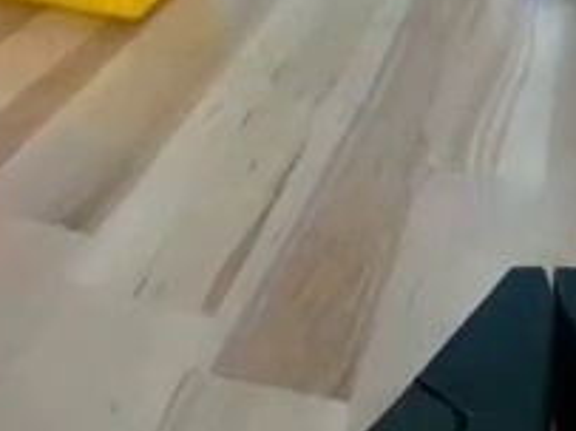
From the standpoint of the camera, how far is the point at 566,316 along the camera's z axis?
0.087 meters

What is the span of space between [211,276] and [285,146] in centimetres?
7.6

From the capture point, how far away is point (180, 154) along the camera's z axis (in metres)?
0.341

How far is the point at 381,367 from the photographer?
26.0 cm

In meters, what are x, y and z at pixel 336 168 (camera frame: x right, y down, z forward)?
(0.018, -0.017, 0.336)

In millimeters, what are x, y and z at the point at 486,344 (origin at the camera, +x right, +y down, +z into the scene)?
(18, 12, 81)

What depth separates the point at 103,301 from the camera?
27.9cm

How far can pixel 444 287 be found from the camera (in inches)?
11.28

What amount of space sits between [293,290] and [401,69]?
0.151 meters

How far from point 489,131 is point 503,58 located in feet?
0.224

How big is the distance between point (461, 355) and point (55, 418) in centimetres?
18.4

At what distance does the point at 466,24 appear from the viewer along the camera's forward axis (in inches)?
17.38

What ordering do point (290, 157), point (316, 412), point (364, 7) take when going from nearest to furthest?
point (316, 412) → point (290, 157) → point (364, 7)

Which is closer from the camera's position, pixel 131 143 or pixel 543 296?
pixel 543 296

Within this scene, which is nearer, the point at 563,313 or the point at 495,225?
the point at 563,313

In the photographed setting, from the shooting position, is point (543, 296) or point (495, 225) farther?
point (495, 225)

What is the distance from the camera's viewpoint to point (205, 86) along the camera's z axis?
1.241 ft

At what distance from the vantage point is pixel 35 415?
24.7 centimetres

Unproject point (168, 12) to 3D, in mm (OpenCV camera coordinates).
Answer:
(-52, -92, 431)

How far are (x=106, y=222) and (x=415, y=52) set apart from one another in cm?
17.4

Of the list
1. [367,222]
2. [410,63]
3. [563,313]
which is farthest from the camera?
[410,63]

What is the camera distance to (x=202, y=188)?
0.324m

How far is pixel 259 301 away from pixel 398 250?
0.165ft
